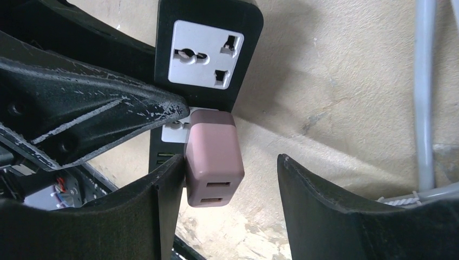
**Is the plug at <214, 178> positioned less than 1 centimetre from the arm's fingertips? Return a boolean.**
False

